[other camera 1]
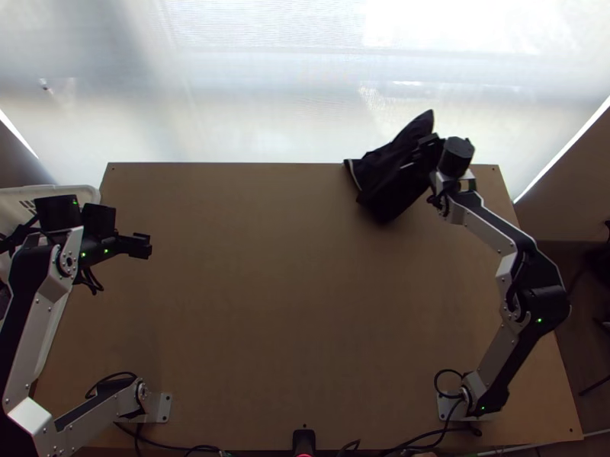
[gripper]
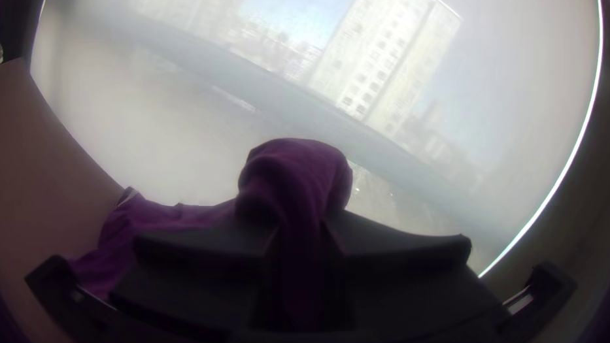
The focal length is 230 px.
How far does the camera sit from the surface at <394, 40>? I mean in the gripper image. 28.9 cm
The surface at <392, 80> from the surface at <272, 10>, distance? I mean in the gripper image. 23.1 cm
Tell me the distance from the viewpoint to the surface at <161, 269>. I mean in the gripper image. 3.7 cm
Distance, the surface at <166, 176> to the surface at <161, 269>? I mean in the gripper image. 33.6 cm
